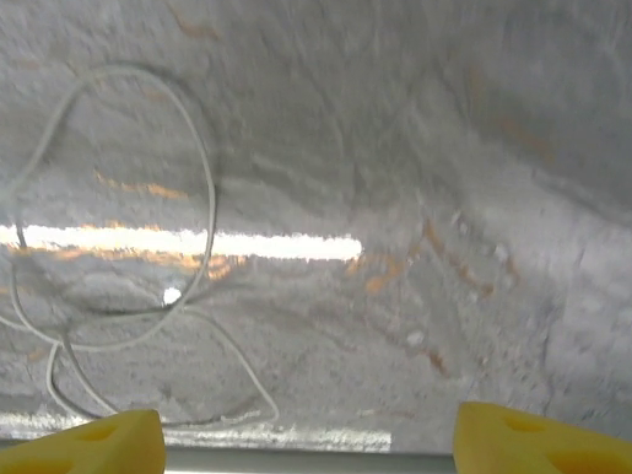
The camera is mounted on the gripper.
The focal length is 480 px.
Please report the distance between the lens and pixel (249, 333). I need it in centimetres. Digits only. 16.4
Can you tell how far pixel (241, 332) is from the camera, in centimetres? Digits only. 16.3
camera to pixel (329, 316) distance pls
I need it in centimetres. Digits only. 16.3
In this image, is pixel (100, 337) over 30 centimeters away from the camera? No
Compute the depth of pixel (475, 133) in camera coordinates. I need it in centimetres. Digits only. 14.2
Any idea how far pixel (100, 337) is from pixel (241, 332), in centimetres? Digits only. 4.9
